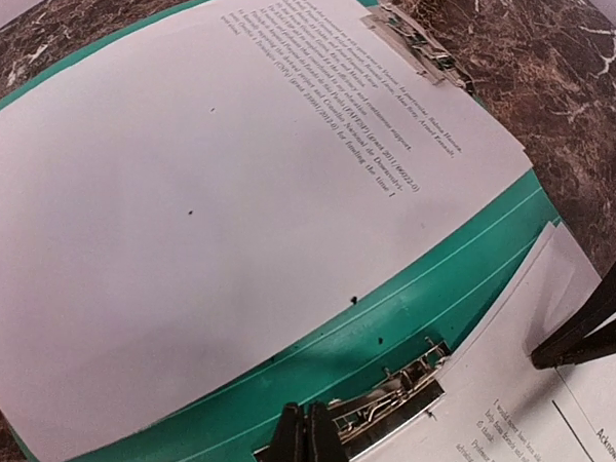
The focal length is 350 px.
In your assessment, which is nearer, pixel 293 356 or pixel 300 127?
pixel 293 356

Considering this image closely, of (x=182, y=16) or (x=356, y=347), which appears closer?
(x=356, y=347)

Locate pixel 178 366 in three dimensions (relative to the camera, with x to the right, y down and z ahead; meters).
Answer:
(-0.055, 0.057, 0.135)

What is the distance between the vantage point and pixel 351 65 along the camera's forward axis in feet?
0.63

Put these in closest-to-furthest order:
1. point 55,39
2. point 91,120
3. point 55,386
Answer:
point 55,386 → point 91,120 → point 55,39

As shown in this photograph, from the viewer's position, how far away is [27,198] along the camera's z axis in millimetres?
152

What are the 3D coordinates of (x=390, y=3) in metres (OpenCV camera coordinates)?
(0.062, -0.166, 0.217)

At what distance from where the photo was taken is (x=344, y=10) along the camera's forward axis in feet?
0.68

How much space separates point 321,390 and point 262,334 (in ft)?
0.11

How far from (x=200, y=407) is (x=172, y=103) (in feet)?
0.50

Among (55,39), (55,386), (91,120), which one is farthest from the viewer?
(55,39)

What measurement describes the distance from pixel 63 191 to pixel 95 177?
2.1 cm

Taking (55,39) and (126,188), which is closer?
(126,188)

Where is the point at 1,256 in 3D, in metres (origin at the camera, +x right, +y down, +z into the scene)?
(-0.168, 0.014, 0.141)

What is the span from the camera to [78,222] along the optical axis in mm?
150

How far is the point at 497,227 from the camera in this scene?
6.56 inches

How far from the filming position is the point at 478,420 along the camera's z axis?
0.14m

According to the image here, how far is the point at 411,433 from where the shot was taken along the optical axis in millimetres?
132

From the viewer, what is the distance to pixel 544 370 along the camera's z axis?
0.472ft

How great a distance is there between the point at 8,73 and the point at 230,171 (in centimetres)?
21.0

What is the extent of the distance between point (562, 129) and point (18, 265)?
0.35 meters

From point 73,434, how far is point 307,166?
0.569ft

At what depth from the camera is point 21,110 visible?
0.17m
